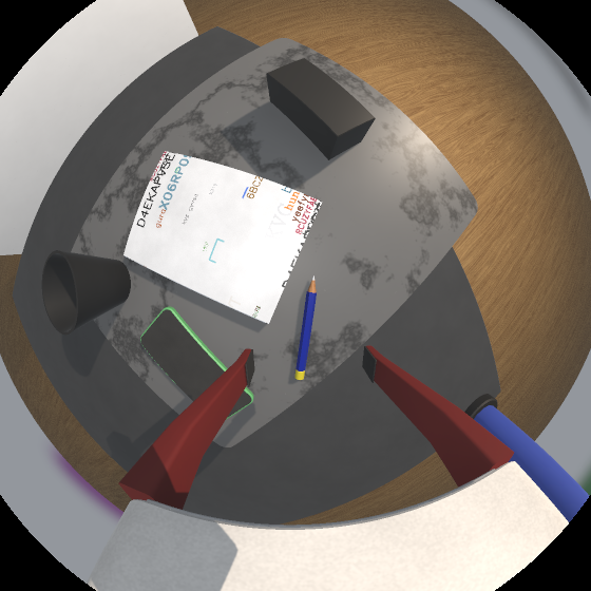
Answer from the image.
Input: Along the viewing direction, how far away is the book at (221, 232) (inches)?
Output: 8.3 inches.
Input: How far away from the viewer does the pencil at (306, 330) sit (inches)?
Output: 9.1 inches.
Input: Depth check: which is nearer the camera, the cup at (91, 287) or the phone at (186, 357)?
Output: The cup.
Input: How much distance separates the camera from the box at (319, 107) (inches)?
Output: 6.0 inches.
